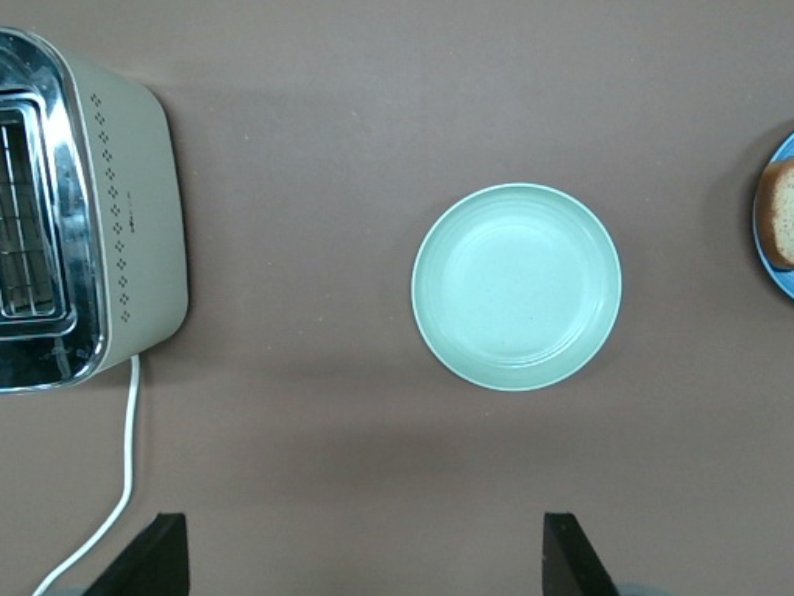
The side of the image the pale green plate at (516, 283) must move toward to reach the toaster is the left.
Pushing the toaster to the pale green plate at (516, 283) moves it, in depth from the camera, farther
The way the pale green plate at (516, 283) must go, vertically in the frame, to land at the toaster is up.
